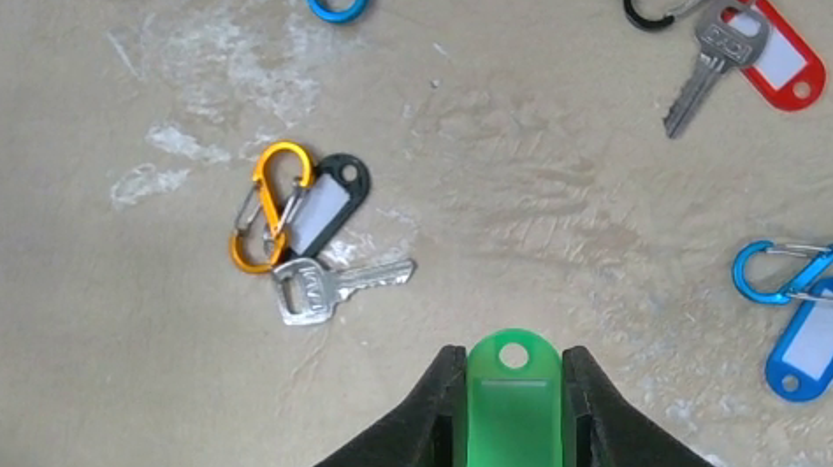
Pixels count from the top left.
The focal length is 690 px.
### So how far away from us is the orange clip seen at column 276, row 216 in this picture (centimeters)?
25.3 cm

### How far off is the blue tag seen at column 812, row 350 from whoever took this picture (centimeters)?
24.4 cm

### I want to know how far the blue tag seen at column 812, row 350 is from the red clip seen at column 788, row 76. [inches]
3.8 in

